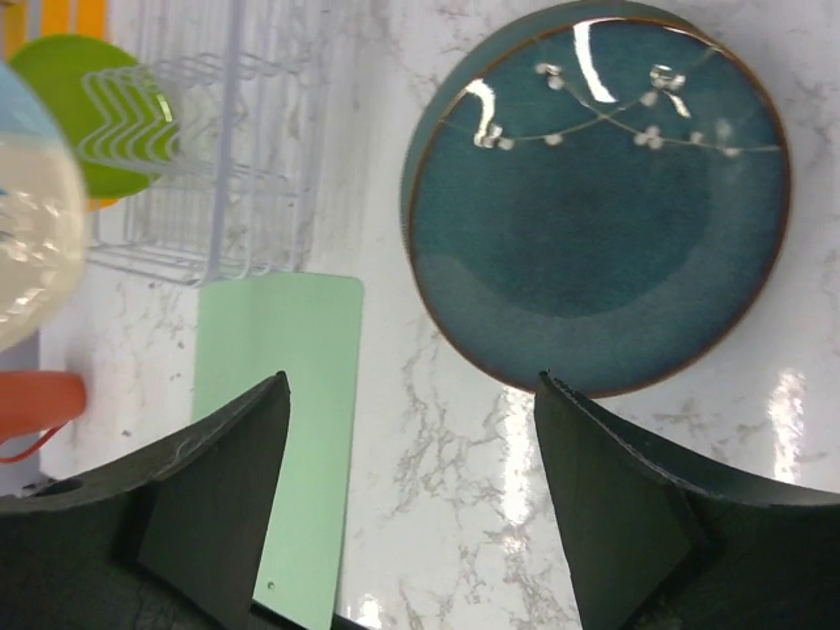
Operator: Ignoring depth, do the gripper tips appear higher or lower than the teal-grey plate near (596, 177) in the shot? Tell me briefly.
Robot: In the shot, the gripper tips appear lower than the teal-grey plate near (596, 177).
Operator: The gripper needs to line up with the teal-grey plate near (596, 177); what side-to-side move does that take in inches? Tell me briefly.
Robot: 4 inches to the right.
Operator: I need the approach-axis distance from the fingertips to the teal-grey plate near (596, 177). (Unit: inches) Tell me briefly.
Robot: Around 7 inches to go.
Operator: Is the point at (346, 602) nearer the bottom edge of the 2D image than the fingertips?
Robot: Yes.
